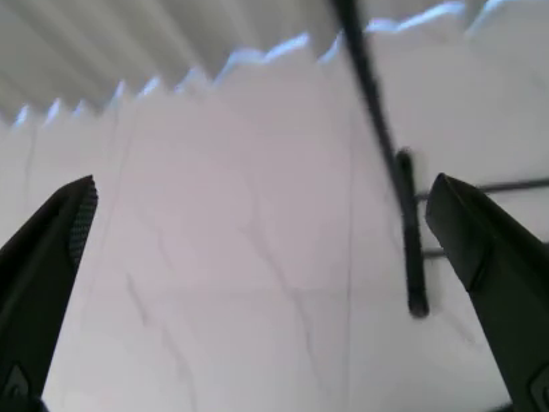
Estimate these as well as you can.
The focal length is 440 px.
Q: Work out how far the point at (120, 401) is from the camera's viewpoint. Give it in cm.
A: about 113.3 centimeters
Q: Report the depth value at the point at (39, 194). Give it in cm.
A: about 160.8 centimeters
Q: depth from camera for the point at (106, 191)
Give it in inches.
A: about 58.7 inches
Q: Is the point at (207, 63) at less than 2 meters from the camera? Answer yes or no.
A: yes
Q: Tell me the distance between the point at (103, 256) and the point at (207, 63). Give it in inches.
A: about 29.7 inches
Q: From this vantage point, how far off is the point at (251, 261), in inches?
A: about 46.6 inches
